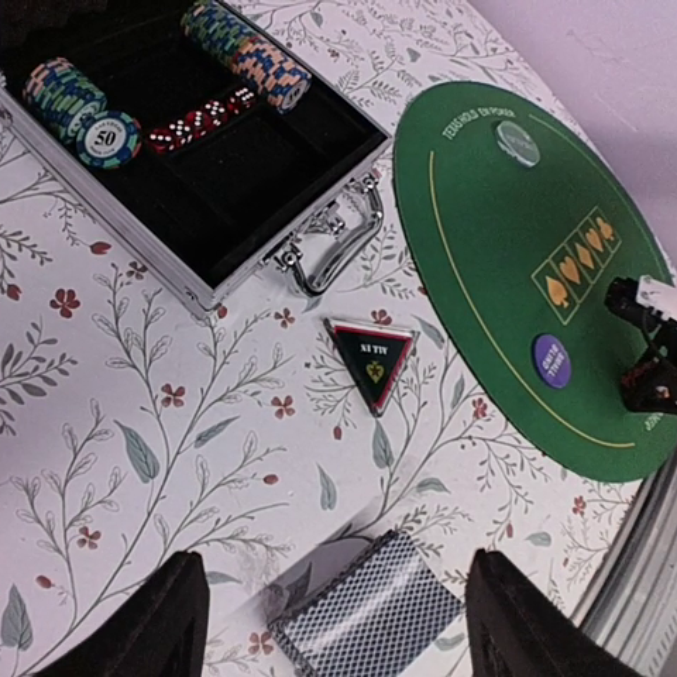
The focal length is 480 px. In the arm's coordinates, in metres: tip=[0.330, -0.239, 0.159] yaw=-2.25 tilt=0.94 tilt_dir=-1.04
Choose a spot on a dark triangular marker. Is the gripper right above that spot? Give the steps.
Dark triangular marker: at (373, 351)
Spot straight below the gripper: (205, 545)
Gap right in the picture ≈ 0.097 m
Gap up in the picture ≈ 0.119 m
Picture right, in the arm's axes = (cos(yaw), sin(yaw)) = (cos(-2.25), sin(-2.25)) = (-0.628, -0.778)
Picture up, in the arm's axes = (-sin(yaw), cos(yaw)) = (0.778, -0.628)
Move = gap right × picture right + gap up × picture up = 0.097 × (-0.628, -0.778) + 0.119 × (0.778, -0.628) = (0.032, -0.150) m
Target = tip + move = (0.330, -0.239) + (0.032, -0.150) = (0.362, -0.389) m
Distance to move = √(0.032² + (-0.150)²) = 0.153 m
Lined up (within 0.02 m)? 0.153 ≥ 0.02, so no
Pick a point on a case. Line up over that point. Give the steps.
Case: at (224, 205)
Spot straight below the gripper: (205, 545)
Gap right in the picture ≈ -0.008 m (as if seen from straight overhead; perspective puts the point's pixel right of the landing spot)
Gap up in the picture ≈ 0.199 m
Picture right, in the arm's axes = (cos(yaw), sin(yaw)) = (cos(-2.25), sin(-2.25)) = (-0.628, -0.778)
Picture up, in the arm's axes = (-sin(yaw), cos(yaw)) = (0.778, -0.628)
Move = gap right × picture right + gap up × picture up = -0.008 × (-0.628, -0.778) + 0.199 × (0.778, -0.628) = (0.160, -0.119) m
Target = tip + move = (0.330, -0.239) + (0.160, -0.119) = (0.490, -0.358) m
Distance to move = √(0.160² + (-0.119)²) = 0.199 m
Lined up before the move (within 0.02 m)? 0.199 ≥ 0.02, so no
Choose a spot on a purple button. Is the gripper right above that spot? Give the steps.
Purple button: at (552, 358)
Spot straight below the gripper: (205, 545)
Gap right in the picture ≈ 0.271 m
Gap up in the picture ≈ 0.139 m
Picture right, in the arm's axes = (cos(yaw), sin(yaw)) = (cos(-2.25), sin(-2.25)) = (-0.628, -0.778)
Picture up, in the arm's axes = (-sin(yaw), cos(yaw)) = (0.778, -0.628)
Move = gap right × picture right + gap up × picture up = 0.271 × (-0.628, -0.778) + 0.139 × (0.778, -0.628) = (-0.062, -0.298) m
Target = tip + move = (0.330, -0.239) + (-0.062, -0.298) = (0.268, -0.537) m
Distance to move = √((-0.062)² + (-0.298)²) = 0.304 m
Lined up (within 0.02 m)? 0.304 ≥ 0.02, so no
